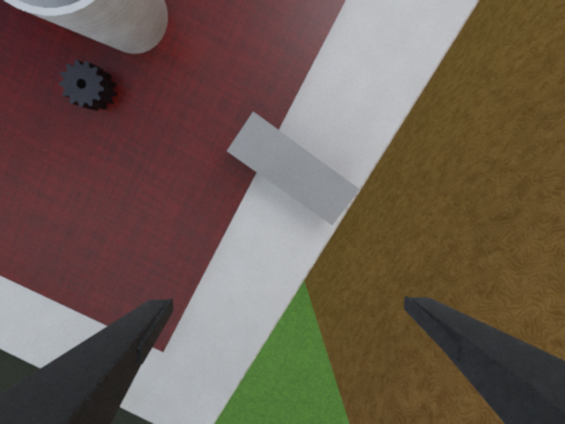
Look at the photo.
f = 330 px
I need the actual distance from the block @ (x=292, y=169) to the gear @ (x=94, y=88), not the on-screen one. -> About 14 cm.
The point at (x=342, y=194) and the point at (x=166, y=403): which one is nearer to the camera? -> The point at (x=342, y=194).
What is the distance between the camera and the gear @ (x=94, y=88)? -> About 22 cm.
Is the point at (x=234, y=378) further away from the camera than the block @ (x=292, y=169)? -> Yes.
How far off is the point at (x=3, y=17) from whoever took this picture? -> About 22 cm.
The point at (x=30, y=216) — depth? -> About 25 cm.
